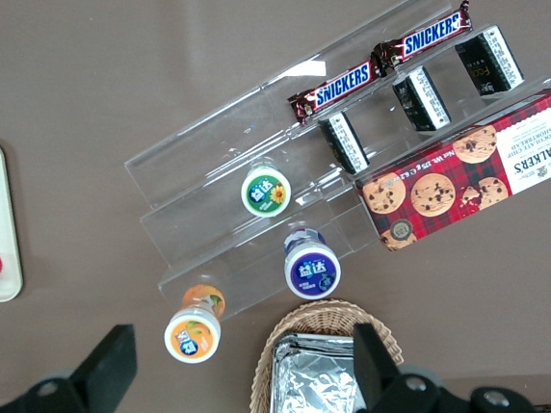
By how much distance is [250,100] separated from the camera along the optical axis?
1.807 feet

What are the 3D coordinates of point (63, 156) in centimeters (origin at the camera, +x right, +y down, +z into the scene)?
(-31.5, -7.5, 56.6)

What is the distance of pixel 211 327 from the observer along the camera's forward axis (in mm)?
398

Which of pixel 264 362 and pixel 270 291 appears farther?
pixel 264 362

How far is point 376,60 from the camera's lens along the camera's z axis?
17.07 inches

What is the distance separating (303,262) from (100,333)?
433mm

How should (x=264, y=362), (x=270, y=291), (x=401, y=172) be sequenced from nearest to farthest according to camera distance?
(x=401, y=172) < (x=270, y=291) < (x=264, y=362)

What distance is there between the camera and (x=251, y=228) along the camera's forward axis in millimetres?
557

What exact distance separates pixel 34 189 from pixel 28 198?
0.018 m

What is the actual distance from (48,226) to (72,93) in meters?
0.206

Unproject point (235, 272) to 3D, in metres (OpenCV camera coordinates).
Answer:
(-0.057, 0.095, 0.546)

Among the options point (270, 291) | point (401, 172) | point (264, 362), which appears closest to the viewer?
point (401, 172)

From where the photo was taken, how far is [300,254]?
1.211 feet

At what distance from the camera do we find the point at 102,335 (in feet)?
2.066

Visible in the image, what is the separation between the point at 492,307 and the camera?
0.632m

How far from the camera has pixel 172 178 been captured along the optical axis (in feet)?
1.882

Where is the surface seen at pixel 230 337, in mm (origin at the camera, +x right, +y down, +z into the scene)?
(-74, 216, 635)

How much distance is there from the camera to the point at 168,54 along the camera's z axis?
1.779 feet

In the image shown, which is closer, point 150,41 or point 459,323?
point 150,41

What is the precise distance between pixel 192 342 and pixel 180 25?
0.422 meters

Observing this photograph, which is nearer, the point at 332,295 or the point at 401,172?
the point at 401,172

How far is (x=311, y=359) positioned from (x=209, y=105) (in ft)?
1.328

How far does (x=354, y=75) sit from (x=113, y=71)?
13.61 inches
